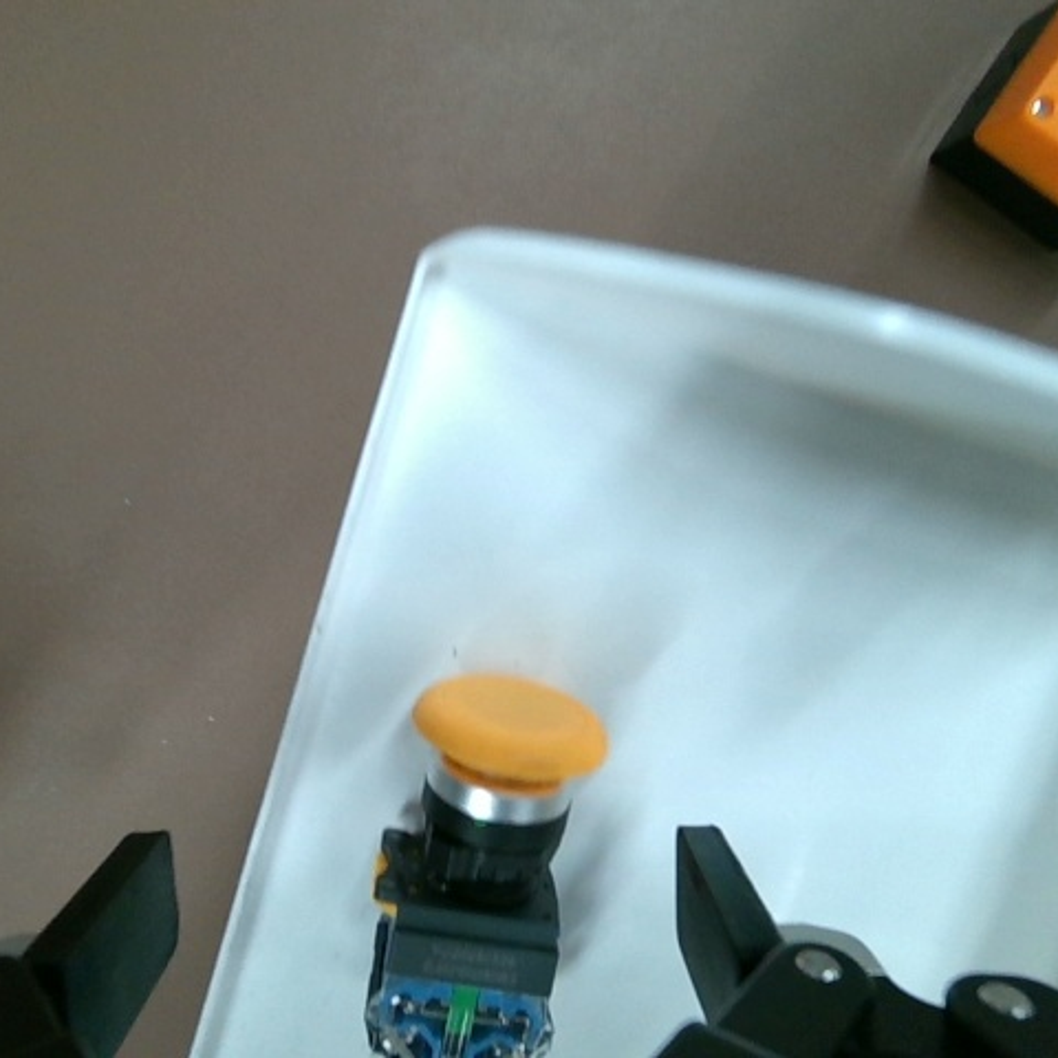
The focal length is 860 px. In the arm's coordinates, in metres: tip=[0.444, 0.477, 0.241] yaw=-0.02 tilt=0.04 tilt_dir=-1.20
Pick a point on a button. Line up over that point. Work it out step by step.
Button: pixel (508, 796)
Spot straight below the gripper: (425, 842)
Offset right in the picture ~ 0.016 m
Offset up in the picture ~ 0.011 m
Picture right, in the arm's axes = (cos(yaw), sin(yaw)) = (cos(-0.02), sin(-0.02)) = (1.000, -0.020)
Picture up, in the arm's axes = (-sin(yaw), cos(yaw)) = (0.020, 1.000)
Move = offset right * picture right + offset up * picture up = 0.016 * (1.000, -0.020) + 0.011 * (0.020, 1.000) = (0.016, 0.011) m
New position = tip + move = (0.444, 0.477) + (0.016, 0.011) = (0.460, 0.488) m
Length of the move = sqrt(0.016**2 + 0.011**2) = 0.019 m
Lined up before the move (within 0.02 m)? 0.019 < 0.02, so yes
